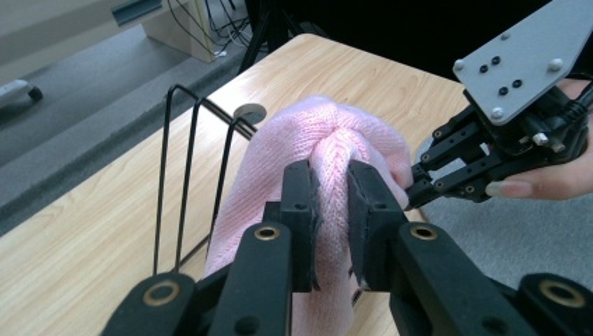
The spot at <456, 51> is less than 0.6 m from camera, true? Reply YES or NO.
NO

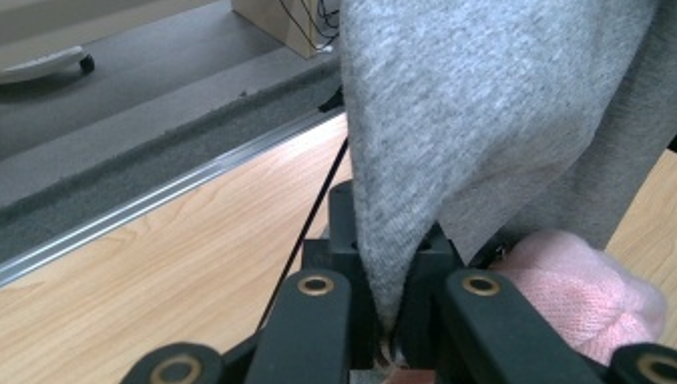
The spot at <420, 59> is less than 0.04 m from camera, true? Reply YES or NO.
NO

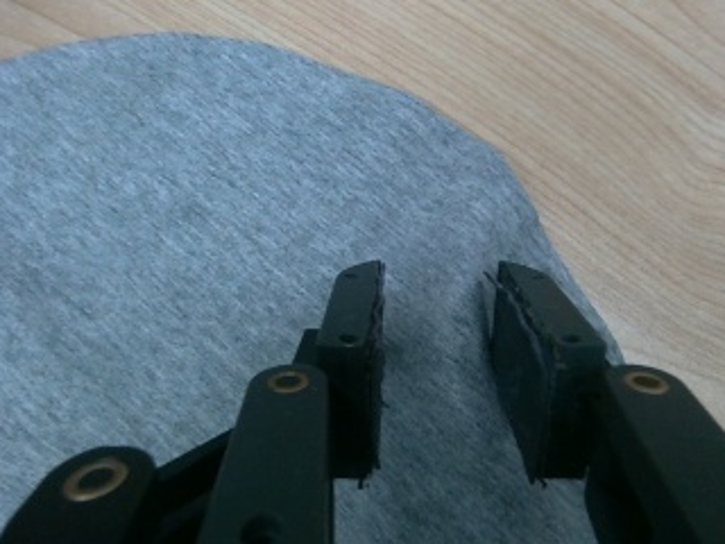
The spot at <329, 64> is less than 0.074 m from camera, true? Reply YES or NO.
NO

